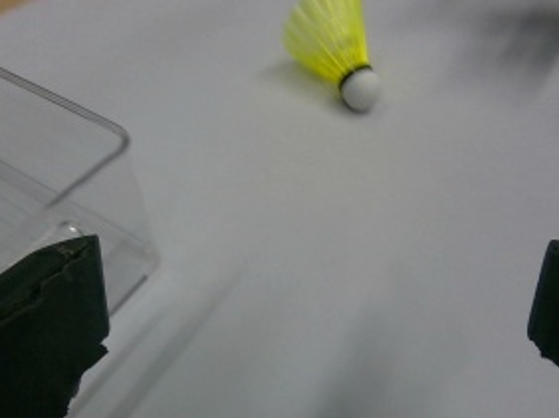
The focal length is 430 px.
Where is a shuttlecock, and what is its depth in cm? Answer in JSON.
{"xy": [330, 48], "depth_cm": 29.3}
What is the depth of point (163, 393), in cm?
17.5
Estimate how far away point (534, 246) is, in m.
0.232
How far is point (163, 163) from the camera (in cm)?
25.9
